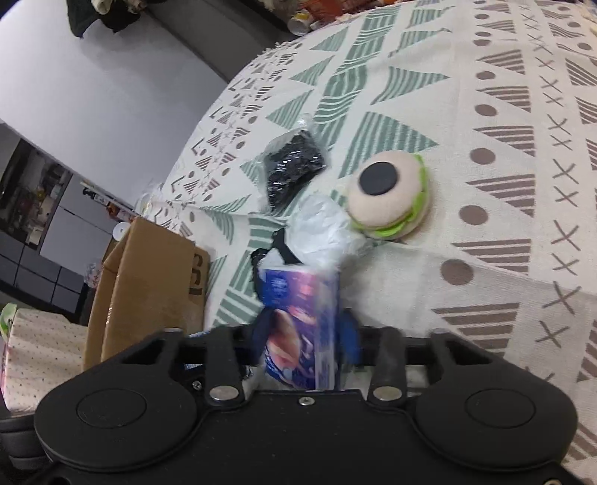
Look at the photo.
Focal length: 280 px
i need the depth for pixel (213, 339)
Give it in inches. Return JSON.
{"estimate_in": 3.3}
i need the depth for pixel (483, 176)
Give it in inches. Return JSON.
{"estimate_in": 5.8}
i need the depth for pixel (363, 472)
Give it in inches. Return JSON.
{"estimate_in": 1.4}
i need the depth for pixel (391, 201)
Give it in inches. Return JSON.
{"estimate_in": 5.7}
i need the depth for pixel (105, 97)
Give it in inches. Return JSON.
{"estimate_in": 37.9}
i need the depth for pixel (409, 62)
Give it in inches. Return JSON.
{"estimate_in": 8.8}
